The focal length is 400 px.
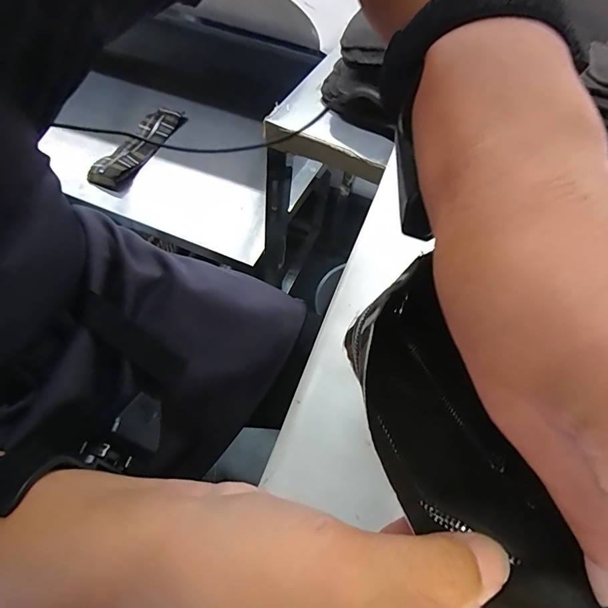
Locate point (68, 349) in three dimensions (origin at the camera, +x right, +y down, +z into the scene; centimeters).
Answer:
(-23.1, 4.4, 38.8)

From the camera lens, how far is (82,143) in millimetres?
882

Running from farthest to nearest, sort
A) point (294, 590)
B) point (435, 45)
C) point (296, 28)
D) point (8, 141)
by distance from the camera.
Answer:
1. point (296, 28)
2. point (8, 141)
3. point (435, 45)
4. point (294, 590)

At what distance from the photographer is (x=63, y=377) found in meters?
0.383

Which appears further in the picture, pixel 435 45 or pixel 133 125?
pixel 133 125

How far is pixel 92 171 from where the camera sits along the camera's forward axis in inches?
31.65

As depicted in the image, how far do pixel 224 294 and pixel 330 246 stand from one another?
34.79 inches

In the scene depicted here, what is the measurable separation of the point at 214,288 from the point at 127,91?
825mm

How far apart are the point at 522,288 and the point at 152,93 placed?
1155 millimetres

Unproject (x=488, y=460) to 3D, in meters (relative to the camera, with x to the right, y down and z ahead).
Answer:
(0.097, 0.082, 0.208)

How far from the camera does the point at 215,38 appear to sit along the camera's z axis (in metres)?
1.621

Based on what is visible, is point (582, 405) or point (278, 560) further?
point (278, 560)

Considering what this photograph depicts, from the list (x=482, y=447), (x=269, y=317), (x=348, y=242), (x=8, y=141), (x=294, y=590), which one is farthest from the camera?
(x=348, y=242)

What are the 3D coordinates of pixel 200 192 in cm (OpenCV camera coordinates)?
(-22.9, -24.6, 87.7)

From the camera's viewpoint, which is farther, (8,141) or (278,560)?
(8,141)

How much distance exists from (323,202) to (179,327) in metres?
0.821

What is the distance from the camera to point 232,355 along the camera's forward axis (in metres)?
0.436

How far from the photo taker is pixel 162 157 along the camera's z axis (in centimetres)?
86.3

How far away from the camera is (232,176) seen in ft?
2.815

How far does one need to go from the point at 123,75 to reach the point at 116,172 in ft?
1.343

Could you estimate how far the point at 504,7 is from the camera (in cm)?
13.4

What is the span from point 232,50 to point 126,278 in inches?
58.42

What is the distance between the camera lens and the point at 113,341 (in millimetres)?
401
